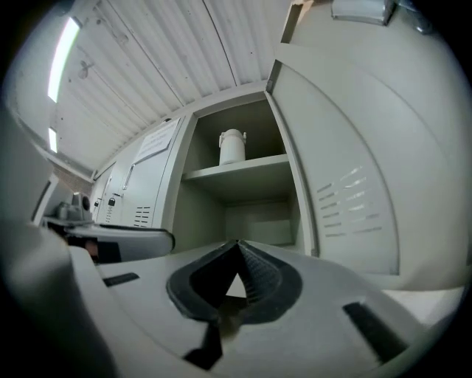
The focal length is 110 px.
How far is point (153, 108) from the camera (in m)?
1.169
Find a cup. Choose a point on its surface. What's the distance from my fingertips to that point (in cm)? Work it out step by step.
Where the fingertips would meet: at (230, 238), depth ≈ 10.7 cm
Cup: at (231, 147), depth ≈ 27.8 cm
Forward = object depth − fingertip depth = 27.8 − 10.7 = 17.1 cm
Right of the fingertips ≈ -0.6 cm
Down from the fingertips ≈ -15.4 cm
Total distance = √(forward² + right² + down²) = √(17.1² + (-0.6)² + (-15.4)²) = 23.0 cm
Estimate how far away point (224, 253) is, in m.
0.083
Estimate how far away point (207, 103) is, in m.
0.318
